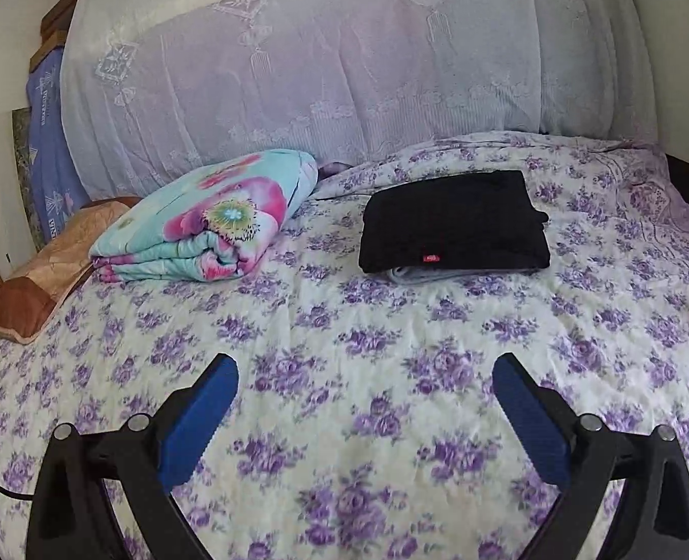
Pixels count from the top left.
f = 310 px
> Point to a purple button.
I don't see a purple button.
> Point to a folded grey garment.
419,276
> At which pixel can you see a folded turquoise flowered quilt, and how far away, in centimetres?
216,221, 43 cm
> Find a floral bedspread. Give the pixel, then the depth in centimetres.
368,444, 23 cm
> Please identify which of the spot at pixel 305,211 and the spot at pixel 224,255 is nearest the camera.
the spot at pixel 224,255
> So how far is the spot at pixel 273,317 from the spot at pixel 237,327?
5 cm
